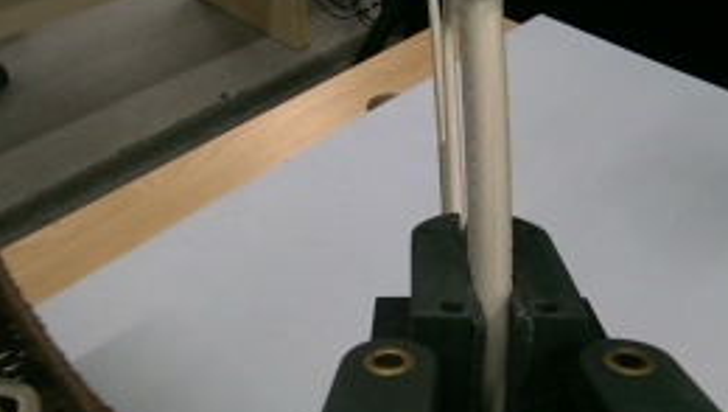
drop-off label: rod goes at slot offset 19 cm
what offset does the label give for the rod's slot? 19 cm
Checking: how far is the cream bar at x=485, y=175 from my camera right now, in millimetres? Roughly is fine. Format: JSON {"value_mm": 83}
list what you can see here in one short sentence there's a black gripper with brass-ringed holes, some long pale rods, a white sheet on a wooden table, and a grey floor behind.
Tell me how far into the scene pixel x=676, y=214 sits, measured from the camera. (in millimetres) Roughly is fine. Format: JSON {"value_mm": 483}
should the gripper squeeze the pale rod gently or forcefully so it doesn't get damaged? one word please gently
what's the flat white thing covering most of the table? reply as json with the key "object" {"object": "white sheet"}
